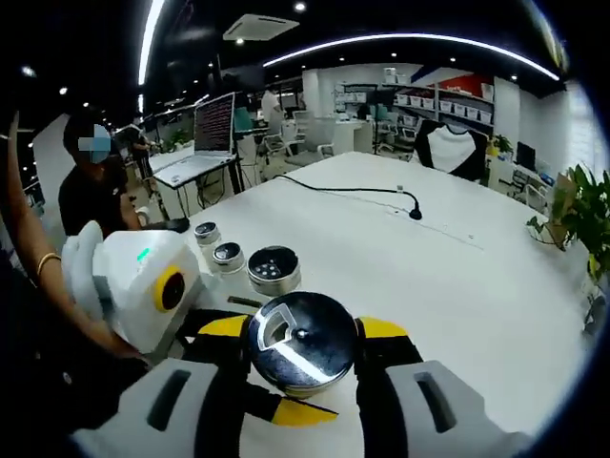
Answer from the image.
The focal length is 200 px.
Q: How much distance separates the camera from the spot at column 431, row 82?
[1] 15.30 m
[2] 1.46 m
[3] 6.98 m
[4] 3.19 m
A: 4
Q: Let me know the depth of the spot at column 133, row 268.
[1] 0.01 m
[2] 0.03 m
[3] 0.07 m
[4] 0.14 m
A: 3
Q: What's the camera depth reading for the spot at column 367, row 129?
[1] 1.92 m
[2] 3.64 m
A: 2
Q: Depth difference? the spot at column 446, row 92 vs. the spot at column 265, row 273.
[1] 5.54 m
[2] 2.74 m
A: 2
